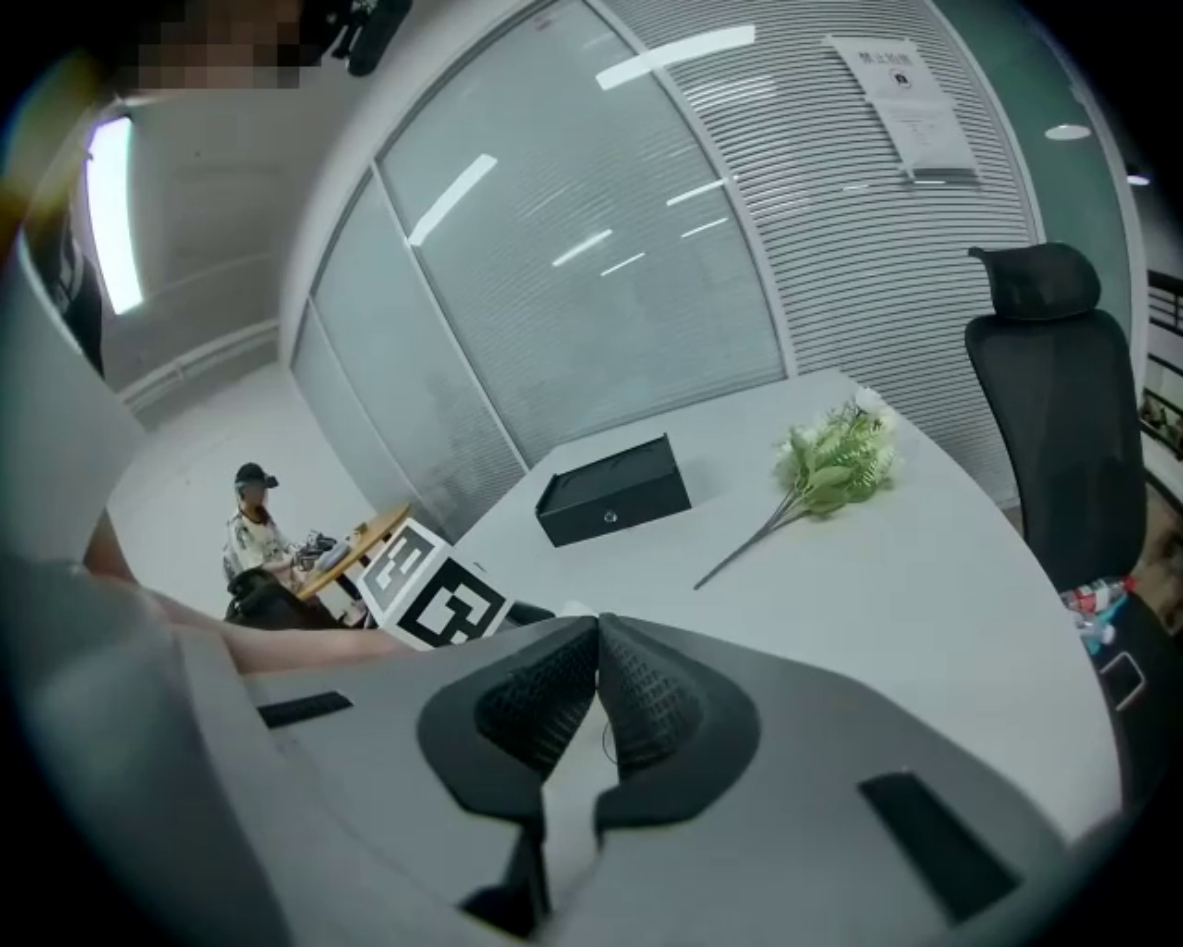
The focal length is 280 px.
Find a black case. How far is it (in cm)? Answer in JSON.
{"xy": [614, 491], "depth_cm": 42.7}
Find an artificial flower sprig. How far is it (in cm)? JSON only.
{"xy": [830, 465], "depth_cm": 26.8}
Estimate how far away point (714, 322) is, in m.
0.742
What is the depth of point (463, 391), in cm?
118.2
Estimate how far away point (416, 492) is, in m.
1.775
